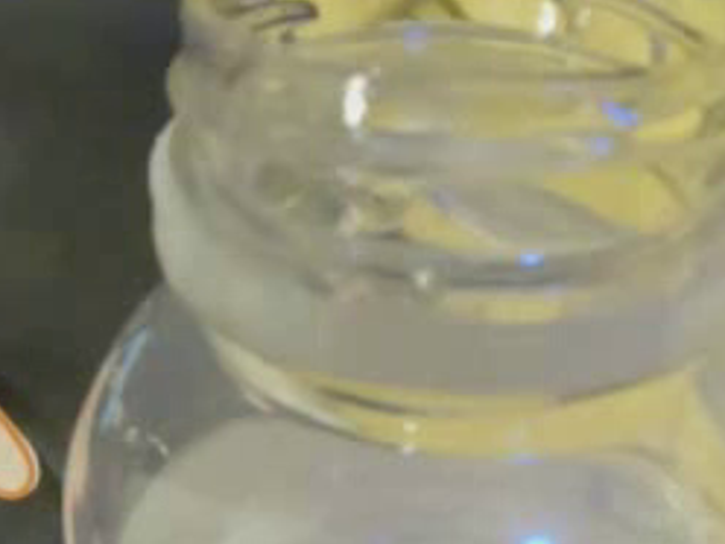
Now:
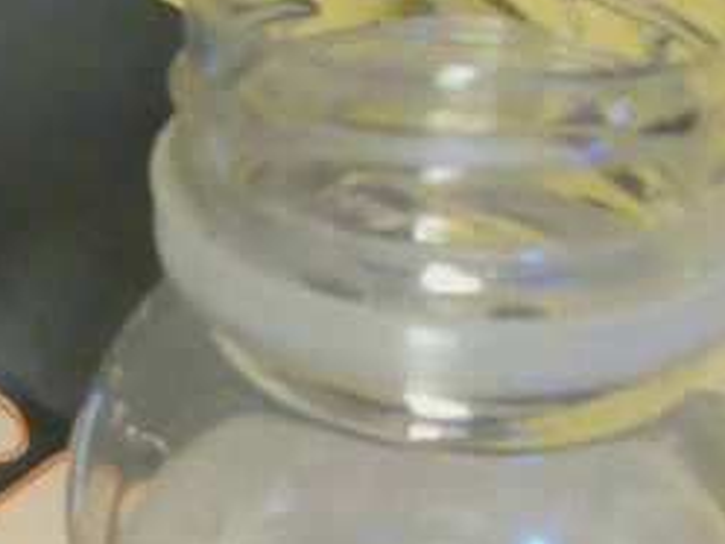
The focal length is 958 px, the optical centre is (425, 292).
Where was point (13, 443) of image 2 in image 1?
out of view
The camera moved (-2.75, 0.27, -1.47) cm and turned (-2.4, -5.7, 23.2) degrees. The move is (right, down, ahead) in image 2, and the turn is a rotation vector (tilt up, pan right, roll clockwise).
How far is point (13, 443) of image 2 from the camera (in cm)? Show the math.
In image 1: out of view, so can't triangulate
Depth ≈ 66.0 cm
